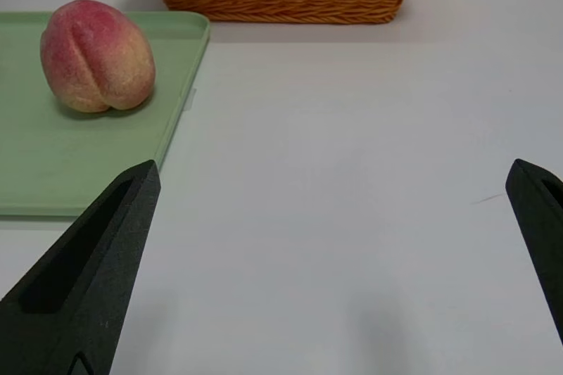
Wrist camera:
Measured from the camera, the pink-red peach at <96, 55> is 28.7 centimetres away.
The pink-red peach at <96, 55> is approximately 7.0 centimetres in width.
